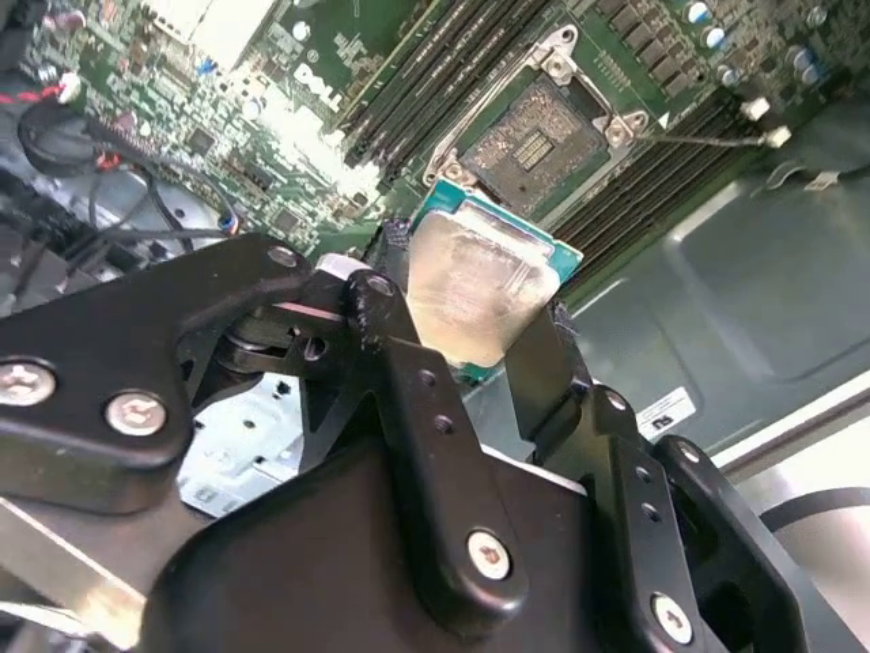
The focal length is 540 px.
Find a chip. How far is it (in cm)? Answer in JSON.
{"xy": [545, 136], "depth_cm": 27.1}
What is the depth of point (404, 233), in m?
0.139
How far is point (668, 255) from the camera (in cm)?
29.8
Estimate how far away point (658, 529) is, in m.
0.081
